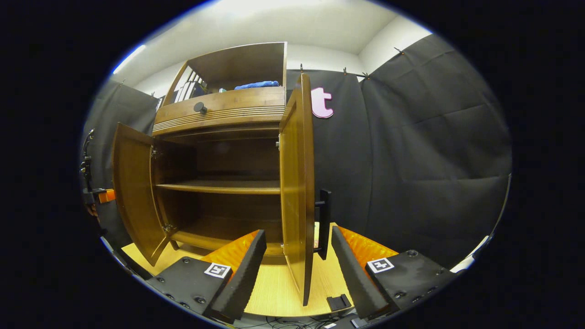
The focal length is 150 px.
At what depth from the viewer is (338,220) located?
97.7 centimetres

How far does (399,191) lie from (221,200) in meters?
1.062

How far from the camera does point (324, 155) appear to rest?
97.1cm

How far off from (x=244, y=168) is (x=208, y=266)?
2.280 feet

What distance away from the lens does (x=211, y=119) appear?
408mm

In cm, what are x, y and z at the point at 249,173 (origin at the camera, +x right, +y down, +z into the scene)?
(-22.2, 3.2, 72.4)

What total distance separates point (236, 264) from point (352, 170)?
1.003 meters

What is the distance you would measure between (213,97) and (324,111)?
766 mm

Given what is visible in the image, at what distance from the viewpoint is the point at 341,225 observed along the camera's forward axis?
972 millimetres

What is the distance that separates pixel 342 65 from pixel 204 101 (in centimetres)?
131.9

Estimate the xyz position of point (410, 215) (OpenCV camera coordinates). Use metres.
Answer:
(0.689, 0.316, 0.611)

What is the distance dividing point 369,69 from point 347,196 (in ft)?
4.557

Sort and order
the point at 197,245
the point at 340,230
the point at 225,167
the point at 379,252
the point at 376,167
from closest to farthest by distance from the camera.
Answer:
the point at 379,252 < the point at 340,230 < the point at 197,245 < the point at 225,167 < the point at 376,167

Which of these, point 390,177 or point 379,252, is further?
point 390,177

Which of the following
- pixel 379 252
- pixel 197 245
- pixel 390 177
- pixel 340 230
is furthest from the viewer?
pixel 390 177

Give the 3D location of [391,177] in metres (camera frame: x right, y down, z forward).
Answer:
(0.644, 0.075, 0.806)

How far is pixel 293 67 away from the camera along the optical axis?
1009mm

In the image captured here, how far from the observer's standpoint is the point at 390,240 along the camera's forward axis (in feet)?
2.322

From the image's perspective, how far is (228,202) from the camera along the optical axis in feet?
2.405

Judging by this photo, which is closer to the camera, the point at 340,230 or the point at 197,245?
the point at 340,230

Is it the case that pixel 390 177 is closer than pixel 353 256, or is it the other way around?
pixel 353 256

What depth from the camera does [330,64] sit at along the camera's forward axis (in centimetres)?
102.4

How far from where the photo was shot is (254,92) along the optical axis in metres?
0.423
